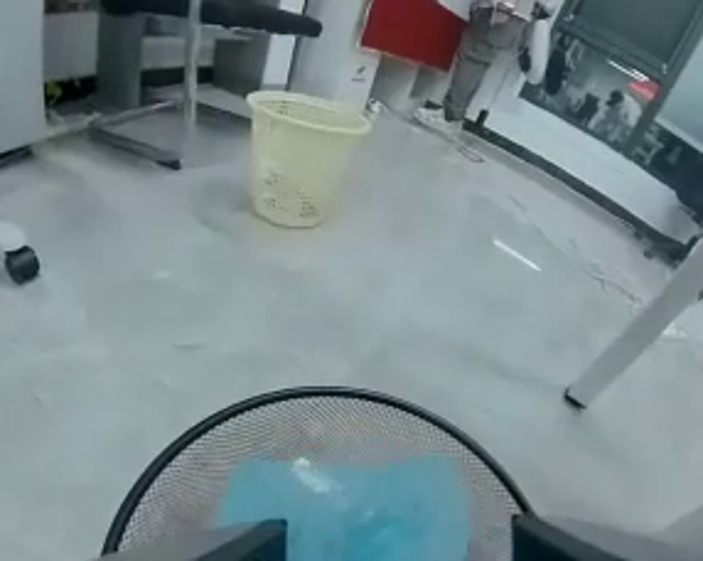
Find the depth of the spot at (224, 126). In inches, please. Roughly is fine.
around 52 in

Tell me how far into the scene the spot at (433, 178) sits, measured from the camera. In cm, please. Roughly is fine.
around 148 cm

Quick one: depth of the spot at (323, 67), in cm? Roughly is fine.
around 183 cm

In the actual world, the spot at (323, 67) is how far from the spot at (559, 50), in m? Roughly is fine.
around 1.84 m

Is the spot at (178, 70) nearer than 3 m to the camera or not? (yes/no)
yes

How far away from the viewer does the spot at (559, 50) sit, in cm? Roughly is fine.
around 237 cm

